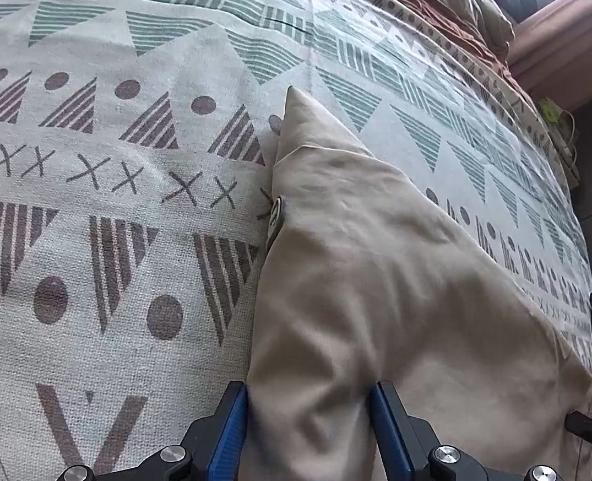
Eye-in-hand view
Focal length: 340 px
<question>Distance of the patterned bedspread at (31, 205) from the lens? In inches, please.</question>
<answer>around 4.3 in</answer>
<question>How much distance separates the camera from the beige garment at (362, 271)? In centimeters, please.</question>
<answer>around 11.8 cm</answer>
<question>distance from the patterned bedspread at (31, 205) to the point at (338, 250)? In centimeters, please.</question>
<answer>around 12.6 cm</answer>
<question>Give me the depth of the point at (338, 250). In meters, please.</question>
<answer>around 0.119 m</answer>
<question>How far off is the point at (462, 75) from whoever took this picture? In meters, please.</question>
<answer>around 0.487 m</answer>
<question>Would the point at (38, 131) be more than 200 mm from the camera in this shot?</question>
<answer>no</answer>
